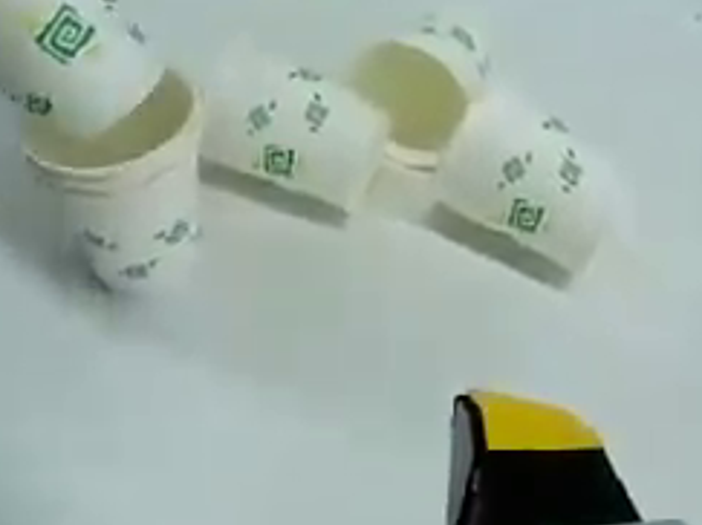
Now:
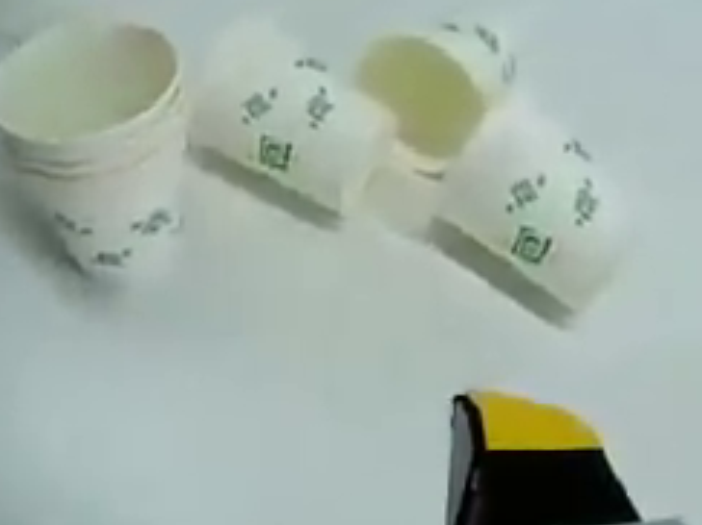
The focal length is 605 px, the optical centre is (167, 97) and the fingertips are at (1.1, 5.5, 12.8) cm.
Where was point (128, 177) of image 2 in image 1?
[147, 191]
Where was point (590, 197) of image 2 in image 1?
[574, 166]
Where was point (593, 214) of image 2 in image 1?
[578, 181]
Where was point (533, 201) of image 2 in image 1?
[523, 176]
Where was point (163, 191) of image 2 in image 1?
[181, 203]
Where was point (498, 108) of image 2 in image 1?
[479, 100]
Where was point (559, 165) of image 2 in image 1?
[541, 142]
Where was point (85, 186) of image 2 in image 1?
[110, 202]
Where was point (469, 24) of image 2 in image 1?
[445, 26]
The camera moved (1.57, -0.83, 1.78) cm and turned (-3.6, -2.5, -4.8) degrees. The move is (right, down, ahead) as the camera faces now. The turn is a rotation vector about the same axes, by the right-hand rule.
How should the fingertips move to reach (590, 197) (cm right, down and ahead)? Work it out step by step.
Match in image 1: (574, 166)
Lens distortion: large, but it mostly cancels out here
With the camera's turn undone = (574, 166) rotated by (3.6, 2.5, 4.8) degrees = (605, 165)
Parallax in y = 165 - 197 = -32 px
Pixels from centre = 165 - 97 = 68 px
Depth = (focal length × move down - pixels from centre × move ahead) / parallax = (605 × (-0.83) - 68 × 1.78) / (-32) = (-502.15 - 121.04) / (-32) = -623.19 / (-32) = 19.5 cm
Right of the camera ≈ 16.8 cm
Down from the camera ≈ 4.0 cm
From the fingertips = (right, down, depth) - fingertips = (16.8, 4.0, 19.5) - (1.1, 5.5, 12.8) = (15.7, -1.5, 6.7) cm
If I closed now, would that point be between the fingertips? no
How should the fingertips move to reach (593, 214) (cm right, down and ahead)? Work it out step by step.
Match in image 1: (578, 181)
Lens distortion: large, but it mostly cancels out here
With the camera's turn undone = (578, 181) rotated by (3.6, 2.5, 4.8) degrees = (607, 180)
Parallax in y = 180 - 214 = -34 px
Pixels from centre = 180 - 97 = 83 px
Depth = (focal length × move down - pixels from centre × move ahead) / parallax = (605 × (-0.83) - 83 × 1.78) / (-34) = (-502.15 - 147.74) / (-34) = -649.89 / (-34) = 19.1 cm
Right of the camera ≈ 16.7 cm
Down from the camera ≈ 4.6 cm
From the fingertips = (right, down, depth) - fingertips = (16.7, 4.6, 19.1) - (1.1, 5.5, 12.8) = (15.6, -0.9, 6.3) cm
If I closed now, would that point be between the fingertips? no
